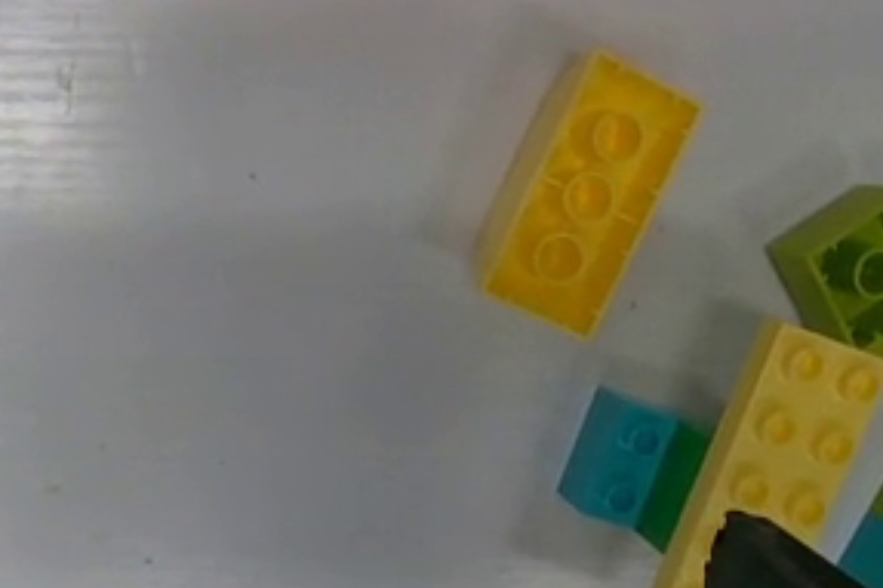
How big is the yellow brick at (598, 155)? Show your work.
Real size ≈ 6.2 cm
Opposite edges: (525, 310), (638, 71)
Size in the image = sqrt((638 - 525)^2 + (310 - 71)^2) = 264 px
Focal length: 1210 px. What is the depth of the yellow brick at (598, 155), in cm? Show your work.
Depth = focal length * real size / size in the image = 1210 * 6.2 / 264 = 28.4 cm
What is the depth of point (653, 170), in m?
0.291
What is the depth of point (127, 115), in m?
0.291
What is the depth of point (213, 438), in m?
0.313
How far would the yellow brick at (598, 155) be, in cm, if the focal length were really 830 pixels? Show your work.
Depth = focal length * real size / size in the image = 830 * 6.2 / 264 = 19.5 cm
